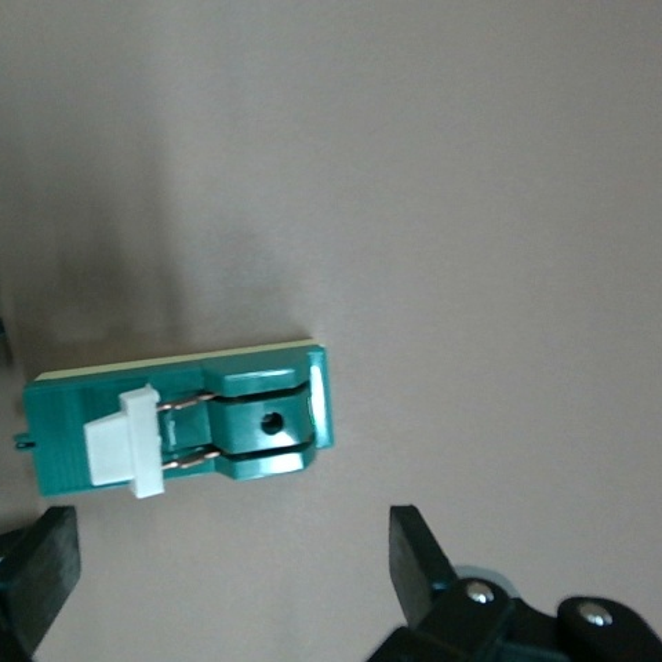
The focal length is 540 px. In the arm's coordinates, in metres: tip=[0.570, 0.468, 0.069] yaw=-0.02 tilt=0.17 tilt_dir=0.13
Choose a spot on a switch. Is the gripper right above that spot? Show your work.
Switch: at (179, 421)
Where the gripper would land: (221, 480)
Offset right in the image ≈ -0.015 m
Offset up in the image ≈ 0.023 m
Image right, in the arm's axes = (cos(yaw), sin(yaw)) = (cos(-0.02), sin(-0.02)) = (1.000, -0.020)
Image up, in the arm's axes = (-sin(yaw), cos(yaw)) = (0.020, 1.000)
Move = offset right * image right + offset up * image up = -0.015 * (1.000, -0.020) + 0.023 * (0.020, 1.000) = (-0.015, 0.023) m
Goal = tip + move = (0.570, 0.468) + (-0.015, 0.023) = (0.555, 0.491) m
Distance to move = sqrt((-0.015)^2 + 0.023^2) = 0.027 m
Lined up (within 0.02 m)? 0.027 >= 0.02, so no
